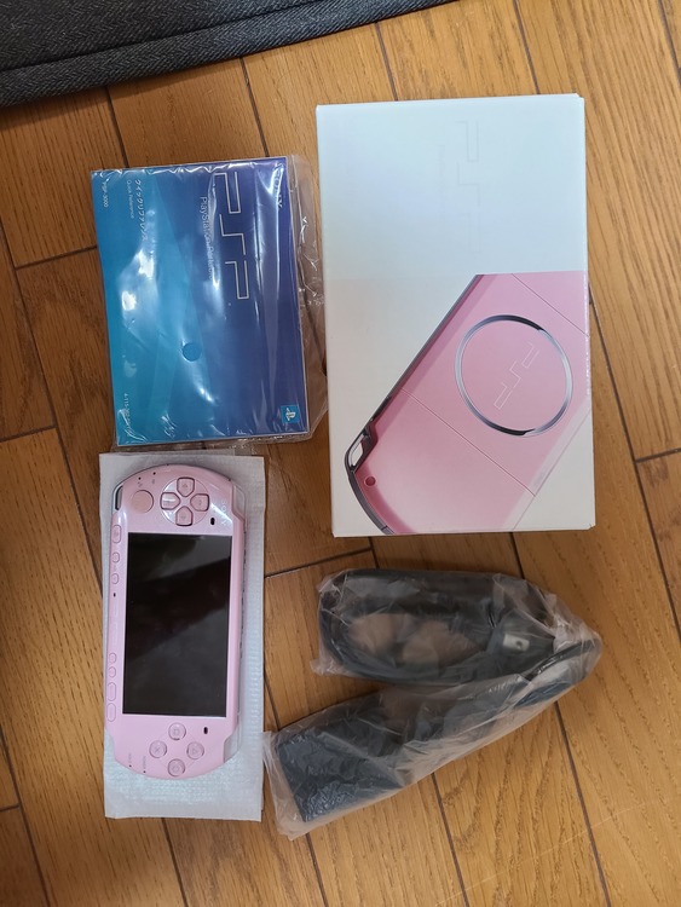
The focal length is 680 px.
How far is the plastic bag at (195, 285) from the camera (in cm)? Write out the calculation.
Endpoints: (213, 162), (213, 441)
True span ≈ 15.1 cm
Span in the image = 441 − 162 = 279 px
Distance = focal length × true span / span in the image = 680 × 15.1 / 279 = 36.8 cm
